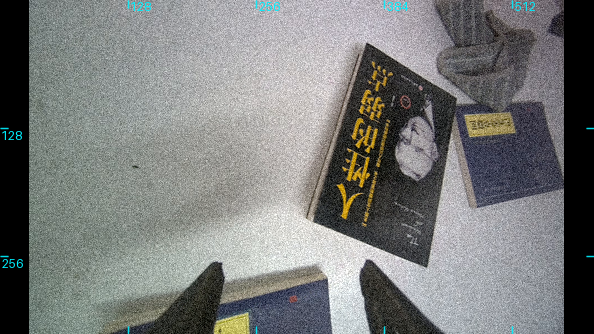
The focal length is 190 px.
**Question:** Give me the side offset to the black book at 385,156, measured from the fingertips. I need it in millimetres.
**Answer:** 104 millimetres to the right

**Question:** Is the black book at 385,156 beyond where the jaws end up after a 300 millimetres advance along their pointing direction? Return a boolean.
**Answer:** False

